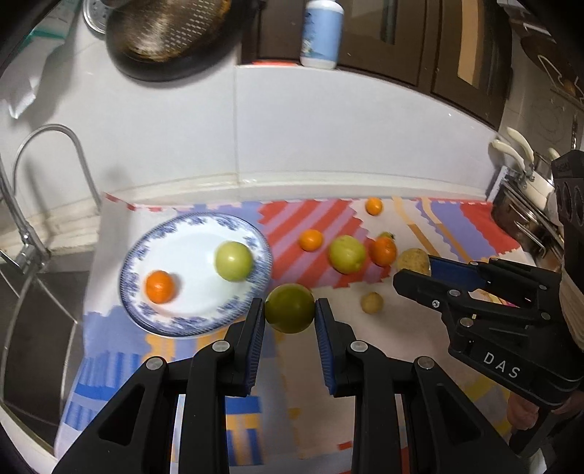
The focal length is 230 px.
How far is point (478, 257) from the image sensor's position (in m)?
0.34

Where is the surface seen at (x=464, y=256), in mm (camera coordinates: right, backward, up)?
(340, -340, -17)

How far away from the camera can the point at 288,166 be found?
1.222 feet

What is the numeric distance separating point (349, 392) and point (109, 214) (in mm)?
367

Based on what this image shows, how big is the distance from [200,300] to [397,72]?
1.757ft

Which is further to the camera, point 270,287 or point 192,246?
point 192,246

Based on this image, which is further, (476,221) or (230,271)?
(476,221)

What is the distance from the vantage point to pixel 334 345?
3.13 inches

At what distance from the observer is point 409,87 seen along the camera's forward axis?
1.086 ft

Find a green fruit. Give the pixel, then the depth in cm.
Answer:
(289, 308), 10.8 cm

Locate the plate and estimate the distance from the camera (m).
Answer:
(252, 239), 0.321 m

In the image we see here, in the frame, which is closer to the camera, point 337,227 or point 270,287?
point 270,287

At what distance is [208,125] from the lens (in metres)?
0.29

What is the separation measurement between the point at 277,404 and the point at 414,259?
0.18 m

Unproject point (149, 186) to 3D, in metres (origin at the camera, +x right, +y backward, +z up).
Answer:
(-0.254, -0.339, 0.112)

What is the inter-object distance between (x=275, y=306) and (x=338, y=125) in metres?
0.33

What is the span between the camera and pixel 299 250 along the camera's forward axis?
0.33m

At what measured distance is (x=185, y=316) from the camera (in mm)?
227

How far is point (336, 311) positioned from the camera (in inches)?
9.99
